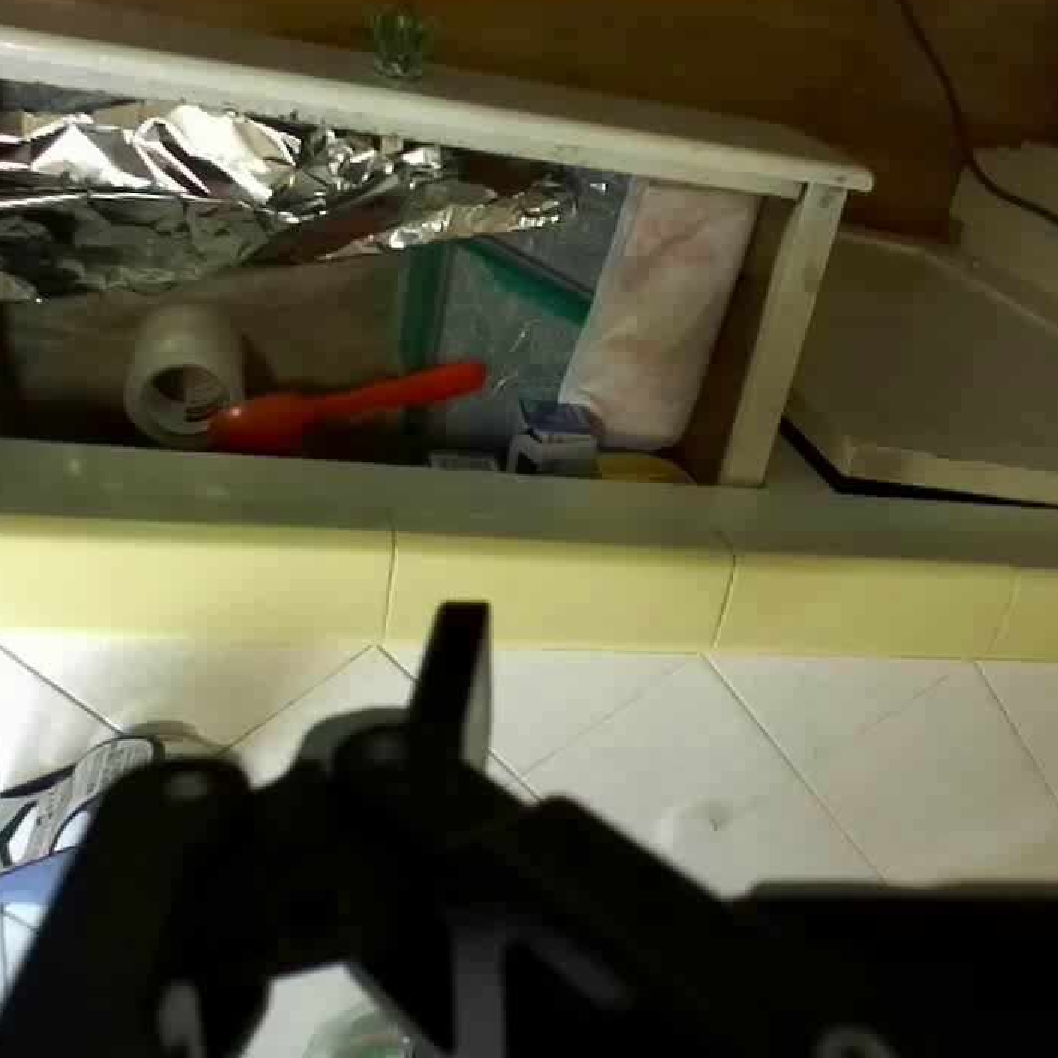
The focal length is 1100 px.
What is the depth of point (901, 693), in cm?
58.4
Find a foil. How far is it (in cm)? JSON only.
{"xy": [136, 195], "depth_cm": 51.8}
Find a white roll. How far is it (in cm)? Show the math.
Position in the image: (183, 371)
Edges: (127, 376), (243, 376)
Size in the image = 243 − 127 = 116 px
Real size ≈ 5.5 cm
Distance from the camera = focal length × real size ÷ size in the image = 1100 × 5.5 ÷ 116 = 52.2 cm
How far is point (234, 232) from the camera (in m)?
0.537
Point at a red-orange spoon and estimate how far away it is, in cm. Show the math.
Position in the image: (262, 427)
Edges: (212, 434), (469, 392)
Size in the image = √((469 − 212)² + (434 − 392)²) = 260 px
Real size ≈ 14.6 cm
Distance from the camera = focal length × real size ÷ size in the image = 1100 × 14.6 ÷ 260 = 61.8 cm
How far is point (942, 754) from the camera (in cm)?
61.4
